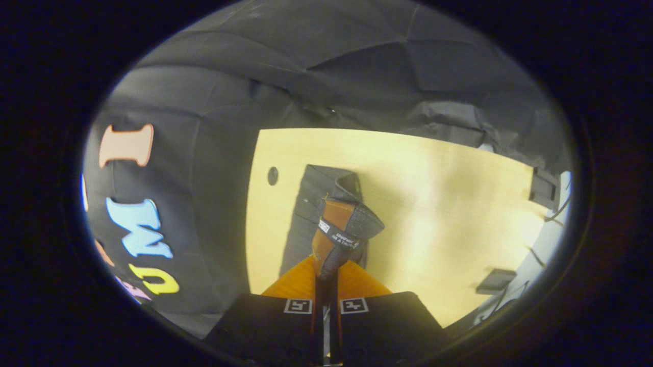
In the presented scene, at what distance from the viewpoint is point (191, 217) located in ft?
1.73

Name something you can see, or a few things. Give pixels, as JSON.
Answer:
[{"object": "small dark printed label", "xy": [339, 237]}, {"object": "jeans", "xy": [311, 214]}]
